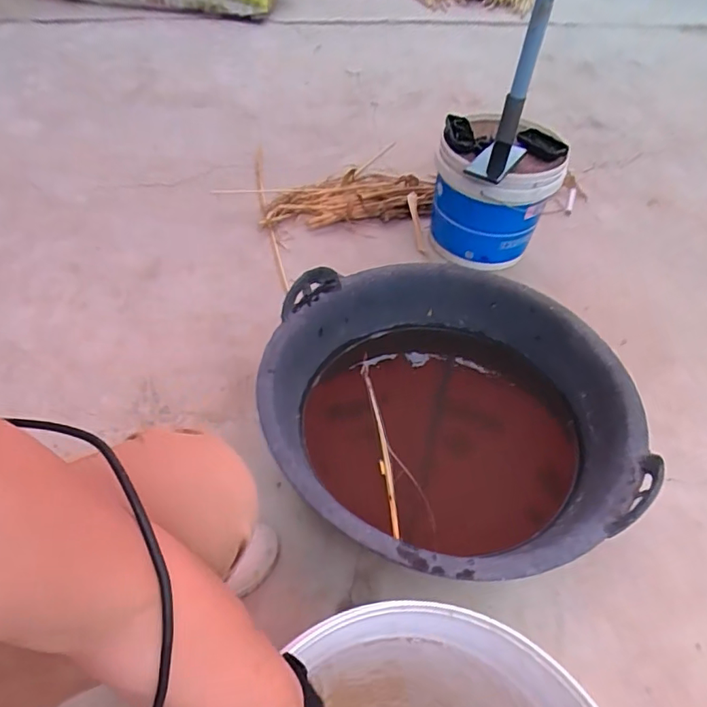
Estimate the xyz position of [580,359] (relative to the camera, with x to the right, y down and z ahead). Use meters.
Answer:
(0.359, 0.010, 0.845)

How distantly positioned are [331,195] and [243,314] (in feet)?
1.23

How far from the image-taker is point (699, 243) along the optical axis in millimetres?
1318

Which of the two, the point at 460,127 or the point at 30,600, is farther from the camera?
the point at 460,127

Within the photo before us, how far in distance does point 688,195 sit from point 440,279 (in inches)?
37.43

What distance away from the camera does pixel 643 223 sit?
4.465ft

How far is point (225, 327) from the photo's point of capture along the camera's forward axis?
40.98 inches

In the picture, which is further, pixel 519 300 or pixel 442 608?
pixel 519 300

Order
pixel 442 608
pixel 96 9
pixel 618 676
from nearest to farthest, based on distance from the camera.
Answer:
pixel 442 608
pixel 618 676
pixel 96 9

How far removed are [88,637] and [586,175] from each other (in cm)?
154.7

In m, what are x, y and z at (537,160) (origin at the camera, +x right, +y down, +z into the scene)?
(0.359, -0.377, 1.045)

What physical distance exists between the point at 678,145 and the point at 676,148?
22 mm

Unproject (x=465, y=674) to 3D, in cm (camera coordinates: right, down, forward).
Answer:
(9.3, 26.6, 44.4)

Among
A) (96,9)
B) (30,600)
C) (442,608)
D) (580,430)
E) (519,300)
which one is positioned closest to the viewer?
(30,600)

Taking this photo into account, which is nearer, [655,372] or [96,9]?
[655,372]

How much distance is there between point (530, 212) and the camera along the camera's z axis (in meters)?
1.07

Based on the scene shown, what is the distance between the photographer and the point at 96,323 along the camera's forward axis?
1.03 m

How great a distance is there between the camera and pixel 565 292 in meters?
1.15

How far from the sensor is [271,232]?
1.19 metres

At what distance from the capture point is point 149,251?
3.882ft

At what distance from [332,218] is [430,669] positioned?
3.220 feet

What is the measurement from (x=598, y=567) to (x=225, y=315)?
0.81m

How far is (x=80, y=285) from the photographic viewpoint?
1.12m
